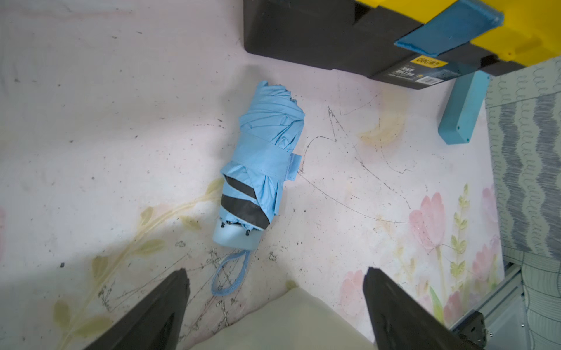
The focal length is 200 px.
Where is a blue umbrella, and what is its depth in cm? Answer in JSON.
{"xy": [263, 163], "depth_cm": 19.8}
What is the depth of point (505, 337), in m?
0.481
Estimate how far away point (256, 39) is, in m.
0.211
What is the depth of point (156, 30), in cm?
20.7
